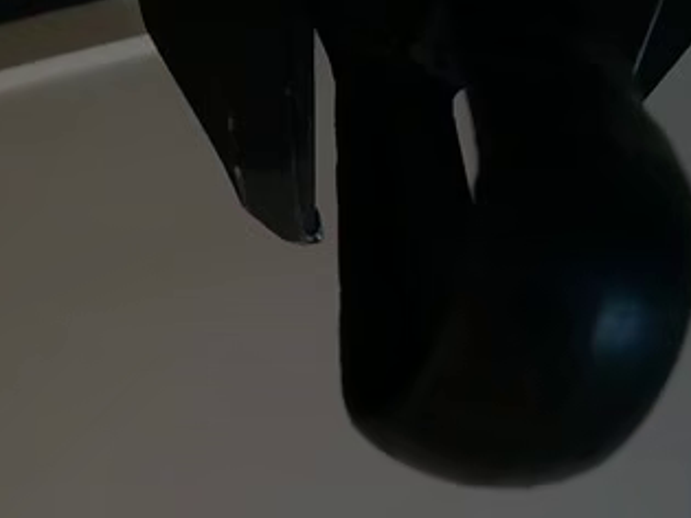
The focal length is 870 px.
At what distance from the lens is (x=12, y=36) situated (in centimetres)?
77.4

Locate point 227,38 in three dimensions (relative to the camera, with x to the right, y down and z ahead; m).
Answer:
(-0.010, -0.018, 0.072)

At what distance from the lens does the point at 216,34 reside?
7.2 cm

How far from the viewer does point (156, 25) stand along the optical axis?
74mm

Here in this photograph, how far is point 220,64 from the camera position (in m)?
0.07

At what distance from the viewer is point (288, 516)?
43.6cm

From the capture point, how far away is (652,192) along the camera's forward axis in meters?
0.05

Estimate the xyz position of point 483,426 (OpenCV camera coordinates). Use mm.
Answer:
(9, 11, 54)

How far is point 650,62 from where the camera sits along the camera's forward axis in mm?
80

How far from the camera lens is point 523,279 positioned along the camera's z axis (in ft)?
0.17

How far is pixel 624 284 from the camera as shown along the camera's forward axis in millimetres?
51

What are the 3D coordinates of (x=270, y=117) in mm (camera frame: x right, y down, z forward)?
(-7, -12, 79)
